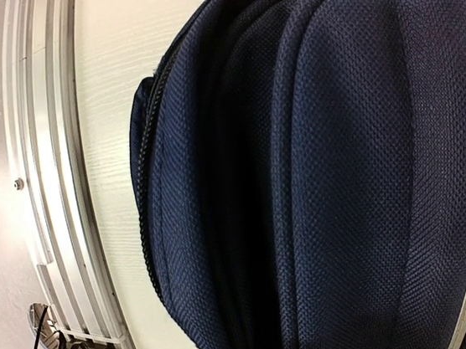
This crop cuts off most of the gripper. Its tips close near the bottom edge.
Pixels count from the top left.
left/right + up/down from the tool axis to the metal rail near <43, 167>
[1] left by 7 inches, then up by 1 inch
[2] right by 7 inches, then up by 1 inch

1

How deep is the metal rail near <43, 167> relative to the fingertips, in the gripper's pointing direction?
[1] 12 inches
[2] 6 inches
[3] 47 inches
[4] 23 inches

2

